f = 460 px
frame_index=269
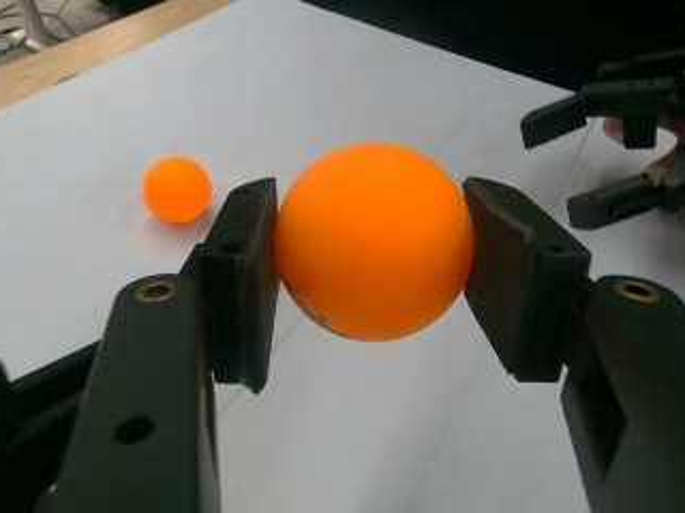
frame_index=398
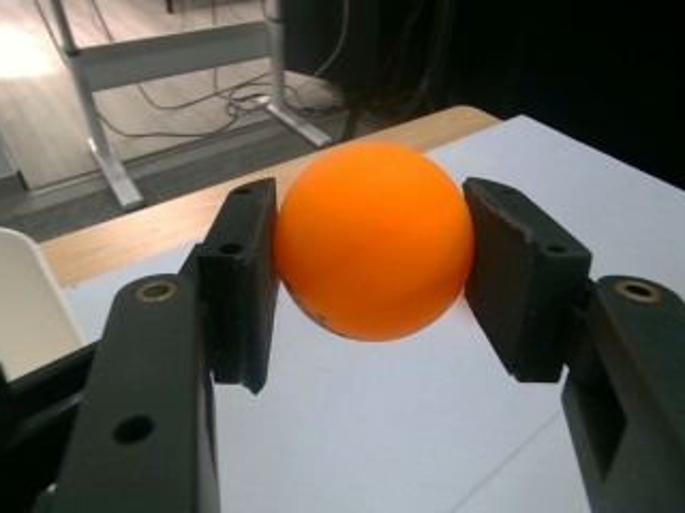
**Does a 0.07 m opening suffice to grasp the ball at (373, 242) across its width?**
Yes.

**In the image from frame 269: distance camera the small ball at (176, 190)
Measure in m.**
0.264 m.

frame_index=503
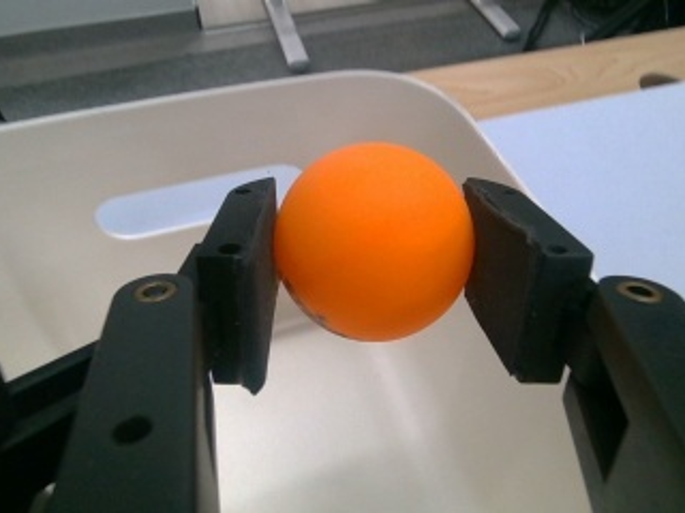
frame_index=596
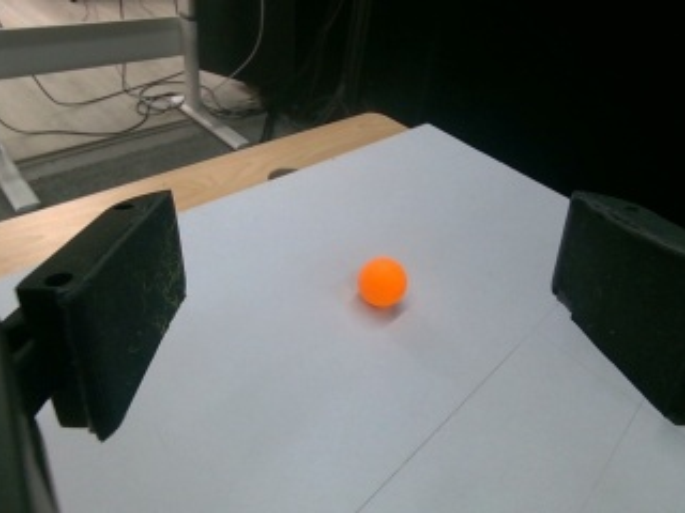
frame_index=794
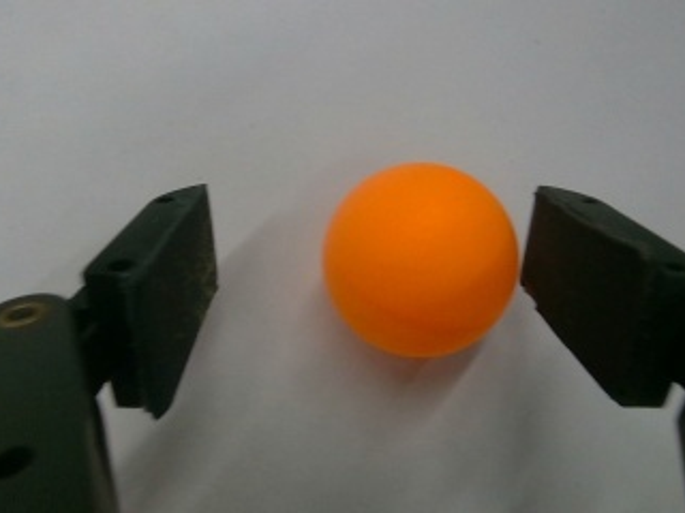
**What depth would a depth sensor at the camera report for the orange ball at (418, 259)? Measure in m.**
0.079 m.

